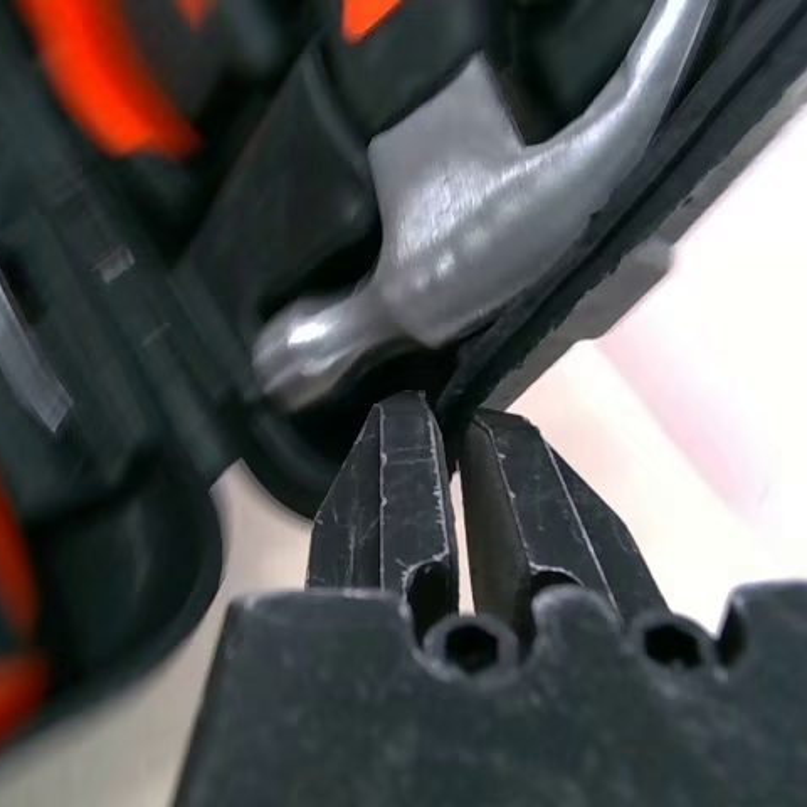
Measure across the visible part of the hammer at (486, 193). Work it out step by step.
Physical span ≈ 3.2 cm
Edges: (416, 109), (550, 271)
Apparent span = √((550 − 416)² + (271 − 109)²) = 210 px
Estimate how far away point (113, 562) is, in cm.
12.2
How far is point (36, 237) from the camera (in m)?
0.144
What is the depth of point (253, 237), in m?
0.121
